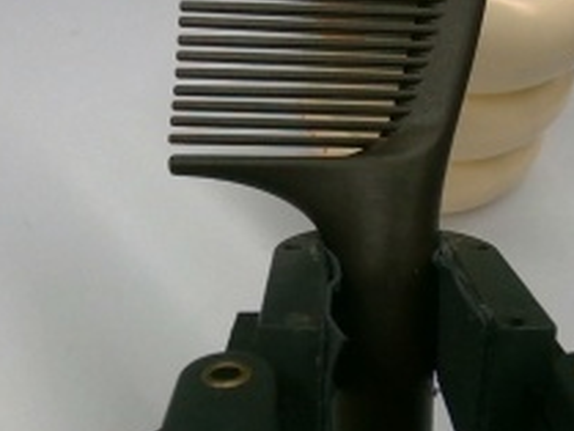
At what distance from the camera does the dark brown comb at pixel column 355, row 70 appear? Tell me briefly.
9.5 centimetres or so.
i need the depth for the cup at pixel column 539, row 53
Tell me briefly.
Roughly 17.2 centimetres from the viewpoint.
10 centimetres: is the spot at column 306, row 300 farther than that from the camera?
Nope.
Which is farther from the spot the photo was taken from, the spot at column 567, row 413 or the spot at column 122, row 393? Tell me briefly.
The spot at column 122, row 393 lies farther out.
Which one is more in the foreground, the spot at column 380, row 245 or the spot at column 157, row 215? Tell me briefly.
The spot at column 380, row 245 is closest.
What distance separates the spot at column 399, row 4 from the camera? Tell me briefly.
The depth is 9.4 centimetres.
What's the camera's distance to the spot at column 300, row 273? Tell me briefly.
Somewhere near 8.8 centimetres.
